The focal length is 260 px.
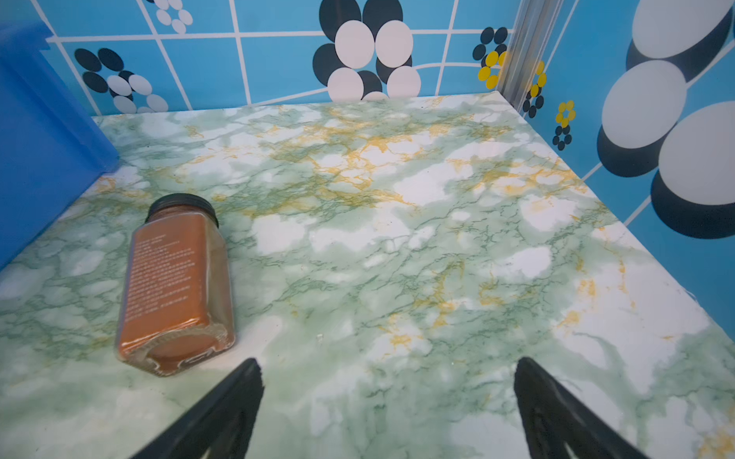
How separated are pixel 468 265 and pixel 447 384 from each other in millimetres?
86

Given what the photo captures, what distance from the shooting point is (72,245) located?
0.730 ft

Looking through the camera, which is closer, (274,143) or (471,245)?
(471,245)

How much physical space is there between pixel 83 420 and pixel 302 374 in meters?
0.115

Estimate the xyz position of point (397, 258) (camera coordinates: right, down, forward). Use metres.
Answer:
(0.026, 0.022, 0.212)

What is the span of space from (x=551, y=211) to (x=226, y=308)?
281 mm

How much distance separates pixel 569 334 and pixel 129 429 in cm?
26.6

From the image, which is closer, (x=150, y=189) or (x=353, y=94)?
(x=150, y=189)

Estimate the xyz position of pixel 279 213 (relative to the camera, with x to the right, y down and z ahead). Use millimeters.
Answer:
(-79, -14, 243)

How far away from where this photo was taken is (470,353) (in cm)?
16.7

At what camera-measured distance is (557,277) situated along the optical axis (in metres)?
0.200

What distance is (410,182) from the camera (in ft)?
0.888

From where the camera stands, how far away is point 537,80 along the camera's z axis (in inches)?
15.96

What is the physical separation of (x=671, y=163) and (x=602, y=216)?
3.63 inches

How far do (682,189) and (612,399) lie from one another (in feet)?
0.735

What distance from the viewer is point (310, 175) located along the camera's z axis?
277mm

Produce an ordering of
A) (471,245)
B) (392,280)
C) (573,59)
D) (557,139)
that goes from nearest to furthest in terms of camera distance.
(392,280) < (471,245) < (573,59) < (557,139)

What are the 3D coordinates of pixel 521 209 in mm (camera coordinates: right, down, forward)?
(149, -19, 246)

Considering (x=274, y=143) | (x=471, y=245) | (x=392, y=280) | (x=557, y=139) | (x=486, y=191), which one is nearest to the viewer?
(x=392, y=280)

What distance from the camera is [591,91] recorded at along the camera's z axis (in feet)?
1.042

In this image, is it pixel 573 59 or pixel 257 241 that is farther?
pixel 573 59

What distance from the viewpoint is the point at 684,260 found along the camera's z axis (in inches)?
9.51

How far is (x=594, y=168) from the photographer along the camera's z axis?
32.5 cm
